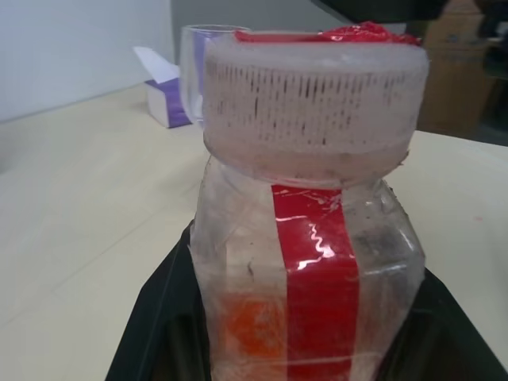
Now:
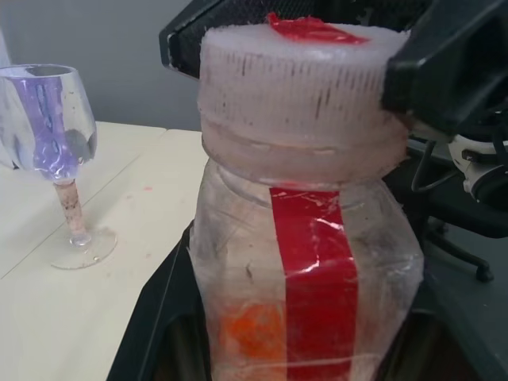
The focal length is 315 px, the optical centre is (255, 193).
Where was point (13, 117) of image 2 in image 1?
[191, 69]
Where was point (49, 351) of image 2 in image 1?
hidden
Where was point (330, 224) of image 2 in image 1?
moved
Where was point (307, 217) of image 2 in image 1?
moved
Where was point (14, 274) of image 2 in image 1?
[165, 214]
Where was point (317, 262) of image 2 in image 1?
moved
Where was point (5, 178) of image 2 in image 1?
[161, 136]
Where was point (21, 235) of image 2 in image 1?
[170, 183]
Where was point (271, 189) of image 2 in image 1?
moved
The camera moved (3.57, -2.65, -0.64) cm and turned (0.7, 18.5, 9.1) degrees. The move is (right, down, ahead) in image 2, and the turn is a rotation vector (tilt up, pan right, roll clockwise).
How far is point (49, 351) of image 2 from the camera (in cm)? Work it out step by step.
Match in image 1: hidden, so can't triangulate
Depth ≈ 22.7 cm
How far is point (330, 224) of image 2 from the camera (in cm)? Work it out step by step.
Match in image 1: it moved, so can't triangulate
Depth ≈ 5.6 cm
